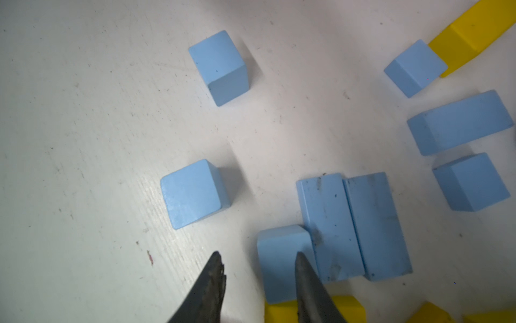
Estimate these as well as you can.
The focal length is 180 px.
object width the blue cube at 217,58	2.9 cm
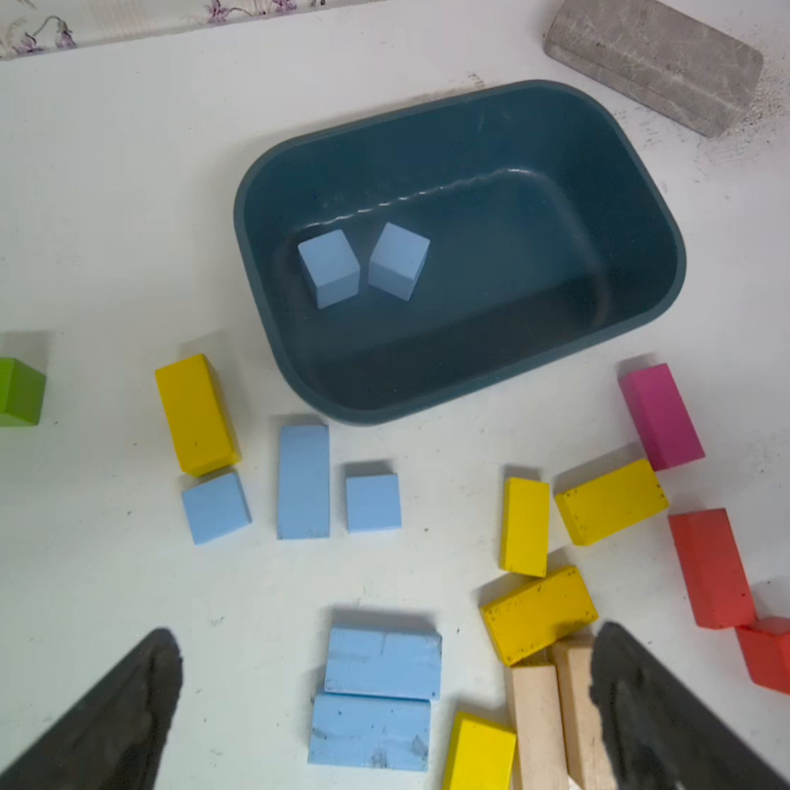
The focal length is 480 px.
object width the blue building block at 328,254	3.3 cm
